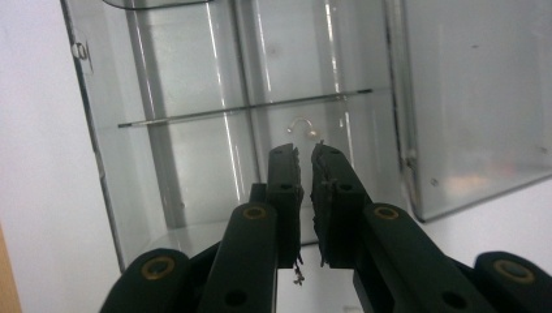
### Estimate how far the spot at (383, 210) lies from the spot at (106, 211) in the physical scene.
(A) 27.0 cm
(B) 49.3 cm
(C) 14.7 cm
C

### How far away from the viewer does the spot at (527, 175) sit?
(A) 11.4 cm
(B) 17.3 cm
B

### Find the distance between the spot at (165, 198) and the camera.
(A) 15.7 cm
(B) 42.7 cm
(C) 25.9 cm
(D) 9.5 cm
A

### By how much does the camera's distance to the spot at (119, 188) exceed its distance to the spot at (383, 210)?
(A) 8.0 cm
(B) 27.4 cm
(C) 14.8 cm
A

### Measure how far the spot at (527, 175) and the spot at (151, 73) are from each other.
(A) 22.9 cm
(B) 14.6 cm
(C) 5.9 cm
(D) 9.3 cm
A

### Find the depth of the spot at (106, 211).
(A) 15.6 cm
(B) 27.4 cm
A

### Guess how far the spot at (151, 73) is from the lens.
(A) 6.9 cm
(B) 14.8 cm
B

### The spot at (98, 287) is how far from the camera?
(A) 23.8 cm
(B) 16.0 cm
B

